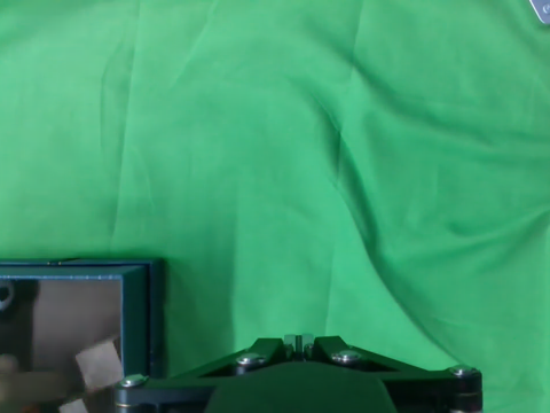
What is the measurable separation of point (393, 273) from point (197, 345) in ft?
0.557

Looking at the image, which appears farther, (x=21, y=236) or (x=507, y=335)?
(x=21, y=236)

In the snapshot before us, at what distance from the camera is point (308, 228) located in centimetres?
42.2

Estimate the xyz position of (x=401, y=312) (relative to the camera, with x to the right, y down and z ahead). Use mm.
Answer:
(102, 86, 413)

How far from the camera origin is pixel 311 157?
0.421m

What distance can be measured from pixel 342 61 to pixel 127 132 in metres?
0.184

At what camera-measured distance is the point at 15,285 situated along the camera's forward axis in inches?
16.61

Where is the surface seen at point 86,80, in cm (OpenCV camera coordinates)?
(-15.3, -10.2, 43.3)

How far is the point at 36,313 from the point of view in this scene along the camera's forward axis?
0.431 metres

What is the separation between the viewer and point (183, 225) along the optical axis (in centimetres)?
42.8

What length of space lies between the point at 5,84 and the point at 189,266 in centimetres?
21.0

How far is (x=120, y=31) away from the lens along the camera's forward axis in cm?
43.1

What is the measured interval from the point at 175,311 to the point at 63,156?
15.5 cm

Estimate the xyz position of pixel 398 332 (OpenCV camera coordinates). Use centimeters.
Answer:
(10.0, 10.1, 41.4)

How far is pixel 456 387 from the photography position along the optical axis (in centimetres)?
11.6

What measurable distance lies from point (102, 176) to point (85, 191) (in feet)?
0.060

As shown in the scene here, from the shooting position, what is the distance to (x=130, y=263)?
0.411 m

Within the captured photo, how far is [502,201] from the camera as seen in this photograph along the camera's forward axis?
1.344 ft

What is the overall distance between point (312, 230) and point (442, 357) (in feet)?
0.479
